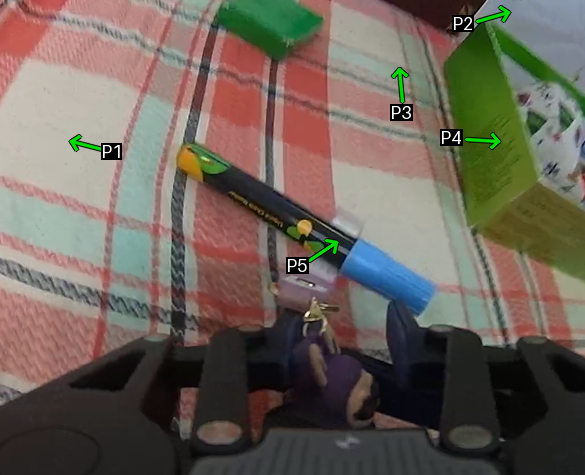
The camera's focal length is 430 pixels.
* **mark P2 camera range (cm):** 42
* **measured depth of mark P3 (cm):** 34
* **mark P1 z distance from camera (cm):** 19
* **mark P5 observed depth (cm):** 19
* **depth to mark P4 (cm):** 27
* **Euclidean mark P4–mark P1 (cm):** 27
